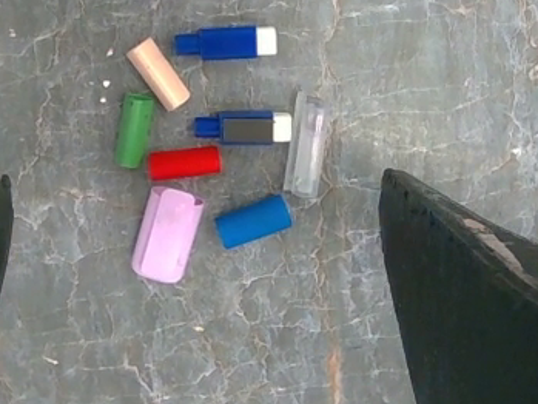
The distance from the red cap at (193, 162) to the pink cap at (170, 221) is 2.6 cm.
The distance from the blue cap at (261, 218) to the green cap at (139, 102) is 7.1 cm.
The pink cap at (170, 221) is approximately 2.3 cm in width.
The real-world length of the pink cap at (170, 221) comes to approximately 4.1 cm.
